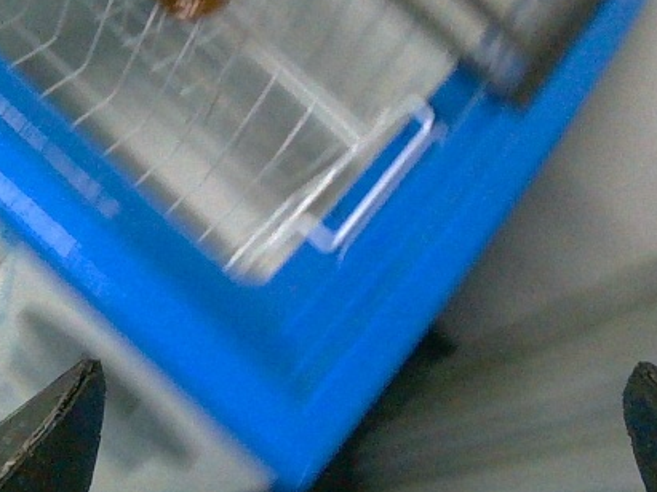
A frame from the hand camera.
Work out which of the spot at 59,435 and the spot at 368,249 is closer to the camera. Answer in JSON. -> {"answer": "spot at 59,435"}
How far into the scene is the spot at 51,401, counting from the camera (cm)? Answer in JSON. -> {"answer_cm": 8.4}
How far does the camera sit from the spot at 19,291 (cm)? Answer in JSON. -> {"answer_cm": 29.7}
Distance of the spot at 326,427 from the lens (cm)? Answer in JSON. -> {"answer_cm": 26.5}
